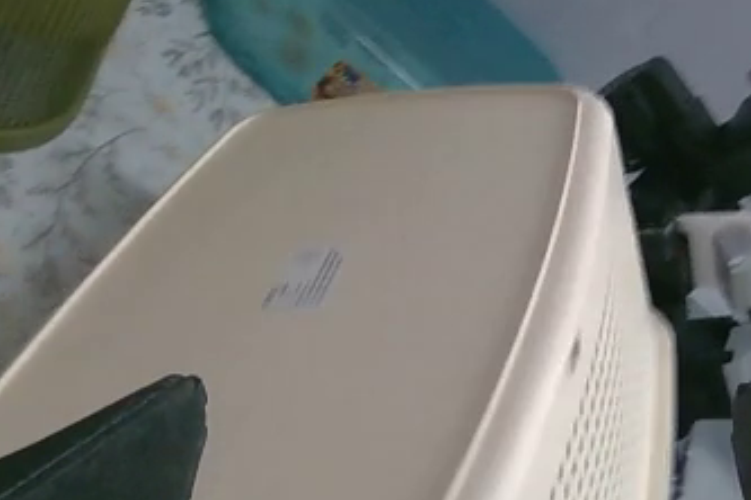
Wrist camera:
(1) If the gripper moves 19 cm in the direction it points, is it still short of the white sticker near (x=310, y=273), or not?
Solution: no
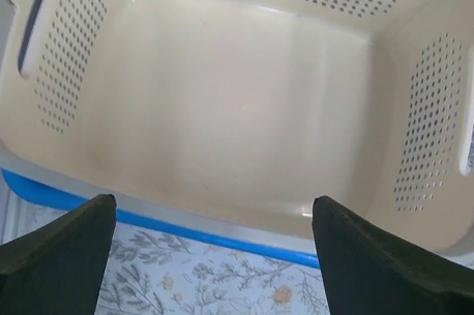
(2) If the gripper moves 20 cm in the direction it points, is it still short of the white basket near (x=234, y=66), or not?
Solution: yes
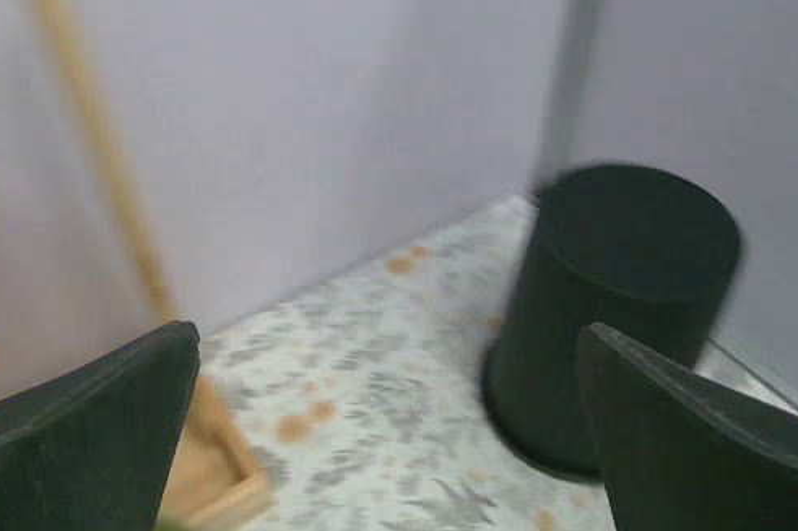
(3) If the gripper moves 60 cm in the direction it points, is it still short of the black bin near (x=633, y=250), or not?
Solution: no
